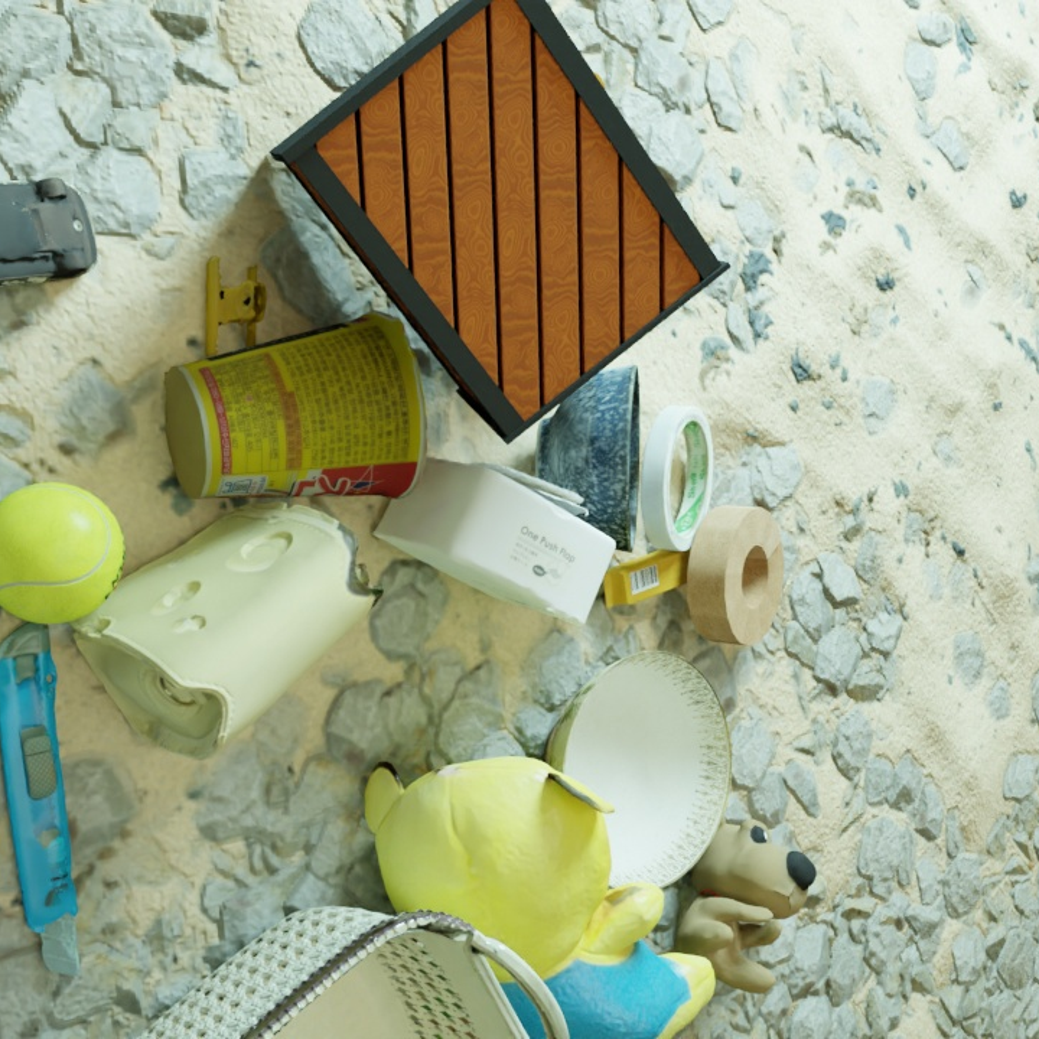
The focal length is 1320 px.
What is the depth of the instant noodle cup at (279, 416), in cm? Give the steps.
Edge pixels: (164, 404), (423, 404)
Real size ≈ 13.3 cm
Size in pixels = 423 − 164 = 259 px
Distance from the camera = focal length × real size / size in pixels = 1320 × 13.3 / 259 = 67.8 cm
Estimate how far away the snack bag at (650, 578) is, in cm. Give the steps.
Edge pixels: (602, 591), (687, 563)
Real size ≈ 5.9 cm
Size in pixels = √((687 − 602)² + (591 − 563)²) = 89 px
Distance from the camera = focal length × real size / size in pixels = 1320 × 5.9 / 89 = 87.5 cm
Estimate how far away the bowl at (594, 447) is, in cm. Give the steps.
Edge pixels: (623, 366), (623, 550)
Real size ≈ 11.2 cm
Size in pixels = 550 − 366 = 184 px
Distance from the camera = focal length × real size / size in pixels = 1320 × 11.2 / 184 = 80.3 cm
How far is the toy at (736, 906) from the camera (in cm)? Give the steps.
Edge pixels: (768, 835), (714, 975)
Real size ≈ 9.8 cm
Size in pixels = √((768 − 714)² + (975 − 835)²) = 150 px
Distance from the camera = focal length × real size / size in pixels = 1320 × 9.8 / 150 = 86.2 cm
